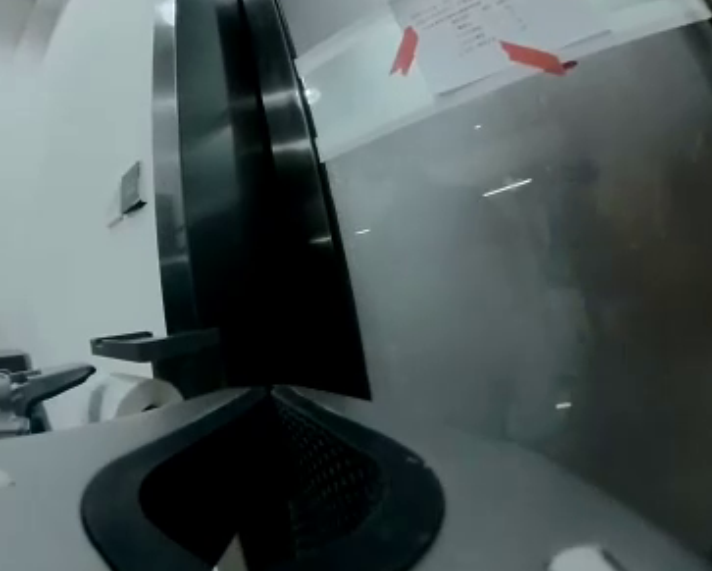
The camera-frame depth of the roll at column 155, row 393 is 25.7 cm.
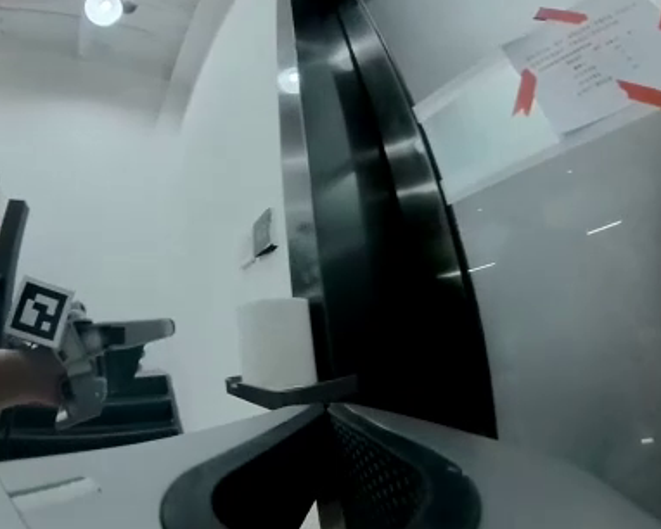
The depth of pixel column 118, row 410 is 131.0 cm.
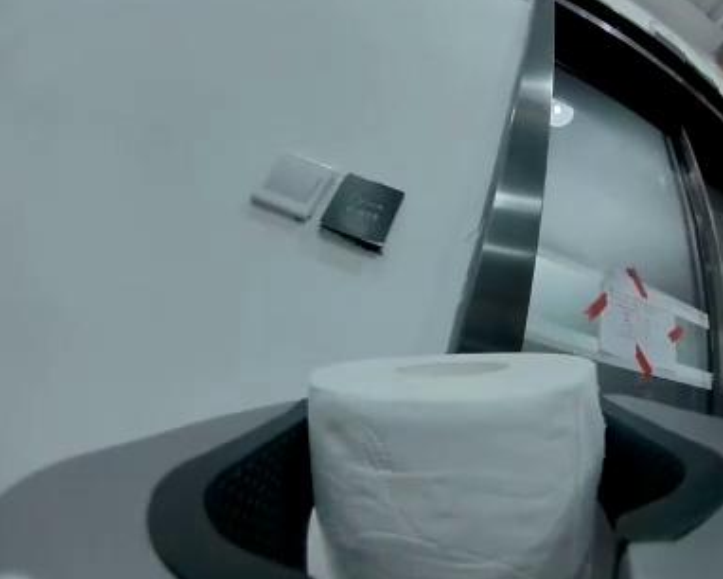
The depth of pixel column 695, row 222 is 55.0 cm.
